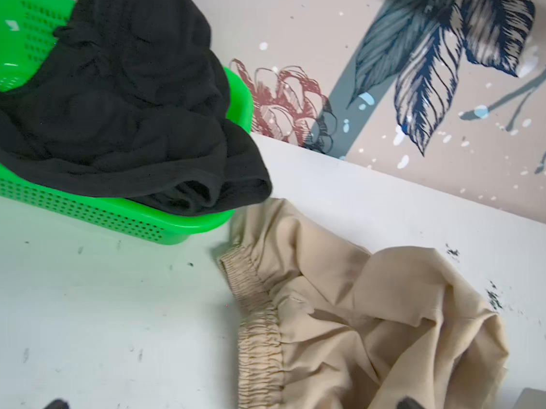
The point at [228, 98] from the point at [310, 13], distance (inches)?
6.1 inches
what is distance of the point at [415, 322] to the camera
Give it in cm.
30.4 centimeters
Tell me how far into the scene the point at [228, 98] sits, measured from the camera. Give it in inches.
17.2 inches
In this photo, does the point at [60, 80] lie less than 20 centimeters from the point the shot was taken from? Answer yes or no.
no
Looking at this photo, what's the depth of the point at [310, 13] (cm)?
46.5 centimeters
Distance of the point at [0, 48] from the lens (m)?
0.396 meters
